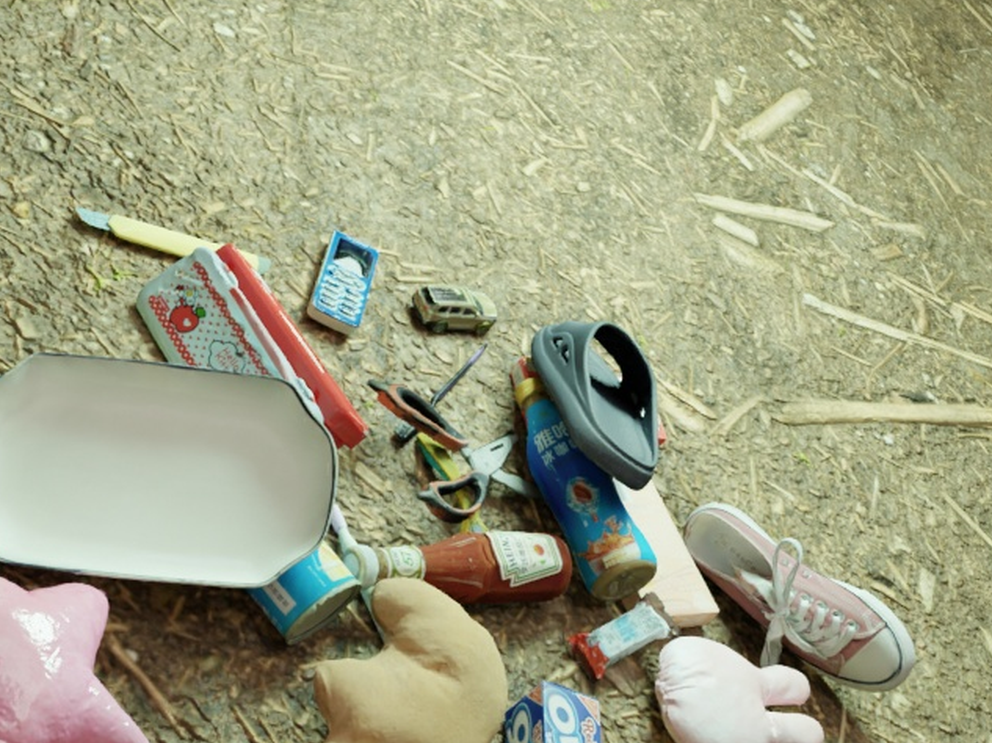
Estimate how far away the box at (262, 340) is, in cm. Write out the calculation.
Edge pixels: (197, 248), (353, 446)
True size across the line of sight ~ 20.8 cm
Apparent size = sqrt((353 - 197)**2 + (446 - 248)**2) = 252 px
Focal length ~ 1440 px
Distance = focal length * true size / apparent size = 1440 * 20.8 / 252 = 118.9 cm
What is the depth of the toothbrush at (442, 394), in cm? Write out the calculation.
Edge pixels: (486, 350), (392, 445)
True size across the line of sight ~ 12.2 cm
Apparent size = sqrt((486 - 392)**2 + (445 - 350)**2) = 134 px
Distance = focal length * true size / apparent size = 1440 * 12.2 / 134 = 131.1 cm
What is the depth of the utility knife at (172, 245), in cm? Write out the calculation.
Edge pixels: (77, 215), (268, 270)
True size across the line of sight ~ 17.3 cm
Apparent size = sqrt((268 - 77)**2 + (270 - 215)**2) = 199 px
Distance = focal length * true size / apparent size = 1440 * 17.3 / 199 = 125.2 cm
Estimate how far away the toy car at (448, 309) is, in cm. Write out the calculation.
Edge pixels: (411, 307), (497, 311)
True size across the line of sight ~ 8.3 cm
Apparent size = sqrt((497 - 411)**2 + (311 - 307)**2) = 86 px
Distance = focal length * true size / apparent size = 1440 * 8.3 / 86 = 139.0 cm
